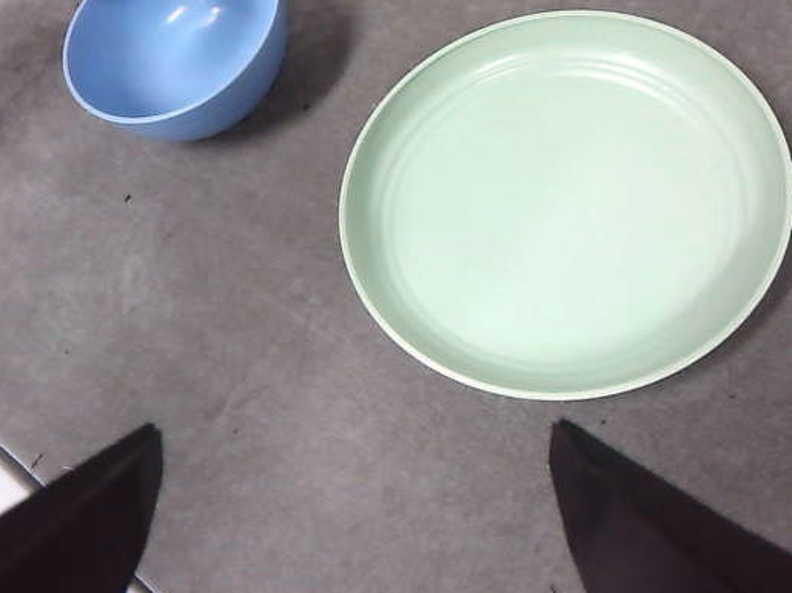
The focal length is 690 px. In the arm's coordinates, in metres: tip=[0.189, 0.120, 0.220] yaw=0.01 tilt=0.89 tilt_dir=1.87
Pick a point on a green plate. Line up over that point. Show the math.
Green plate: at (567, 196)
Spot straight below the gripper: (506, 555)
Error right in the picture ≈ 0.046 m
Error up in the picture ≈ 0.164 m
Picture right, in the arm's axes = (cos(yaw), sin(yaw)) = (cos(0.01), sin(0.01)) = (1.000, 0.010)
Picture up, in the arm's axes = (-sin(yaw), cos(yaw)) = (-0.010, 1.000)
Move = error right × picture right + error up × picture up = 0.046 × (1.000, 0.010) + 0.164 × (-0.010, 1.000) = (0.044, 0.164) m
Target = tip + move = (0.189, 0.120) + (0.044, 0.164) = (0.233, 0.284) m
Length of the move = √(0.044² + 0.164²) = 0.170 m
Lined up already (within 0.02 m)? 0.170 ≥ 0.02, so no
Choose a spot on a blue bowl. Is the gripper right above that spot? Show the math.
Blue bowl: at (174, 53)
Spot straight below the gripper: (506, 555)
Error right in the picture ≈ -0.182 m
Error up in the picture ≈ 0.304 m
Picture right, in the arm's axes = (cos(yaw), sin(yaw)) = (cos(0.01), sin(0.01)) = (1.000, 0.010)
Picture up, in the arm's axes = (-sin(yaw), cos(yaw)) = (-0.010, 1.000)
Move = error right × picture right + error up × picture up = -0.182 × (1.000, 0.010) + 0.304 × (-0.010, 1.000) = (-0.185, 0.302) m
Target = tip + move = (0.189, 0.120) + (-0.185, 0.302) = (0.004, 0.422) m
Length of the move = √((-0.185)² + 0.302²) = 0.354 m
Lined up (within 0.02 m)? 0.354 ≥ 0.02, so no
